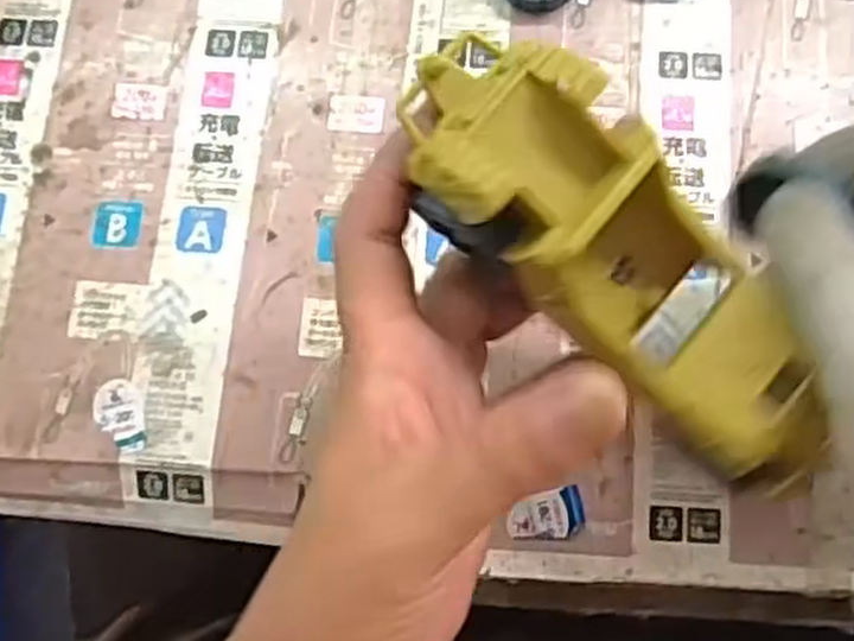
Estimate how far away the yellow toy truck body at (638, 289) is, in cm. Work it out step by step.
Endpoints: (416, 66), (827, 430)
Real size ≈ 16.4 cm
Size in pixels = √((827 − 416)² + (430 − 66)²) = 549 px
Focal length ≈ 890 px
Distance from the camera = focal length × real size ÷ size in pixels = 890 × 16.4 ÷ 549 = 26.6 cm
